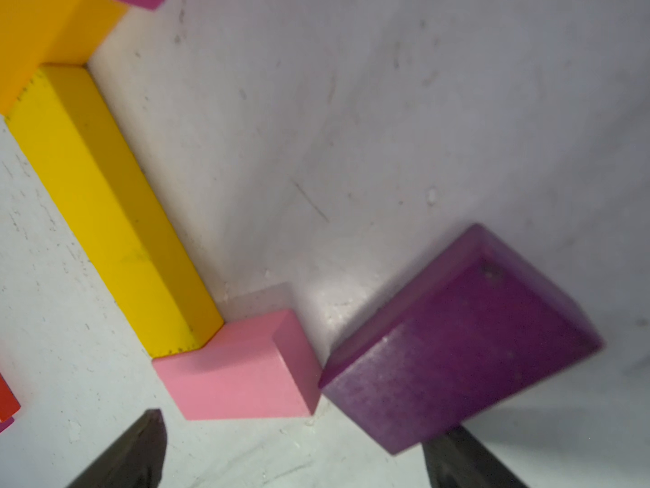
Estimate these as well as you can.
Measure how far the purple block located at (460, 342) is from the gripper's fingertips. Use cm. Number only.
5.6
